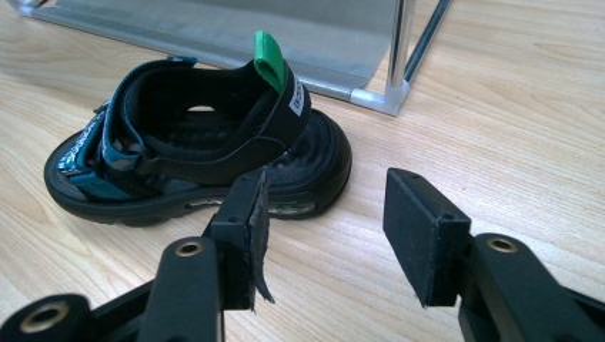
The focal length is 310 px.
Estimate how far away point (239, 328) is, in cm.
16.4
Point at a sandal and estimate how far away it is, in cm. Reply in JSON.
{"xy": [191, 126], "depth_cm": 21.3}
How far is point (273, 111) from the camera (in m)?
0.13
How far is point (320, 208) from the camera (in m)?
0.18
